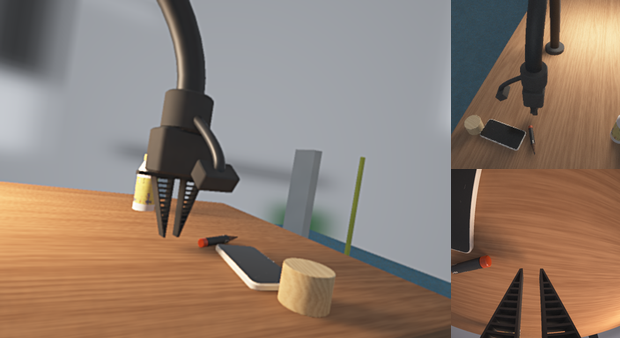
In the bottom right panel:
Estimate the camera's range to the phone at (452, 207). 0.080 m
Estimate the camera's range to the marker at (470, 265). 0.116 m
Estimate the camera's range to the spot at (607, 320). 0.323 m
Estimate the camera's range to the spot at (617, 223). 0.106 m
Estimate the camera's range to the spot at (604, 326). 0.374 m
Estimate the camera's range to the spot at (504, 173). 0.076 m
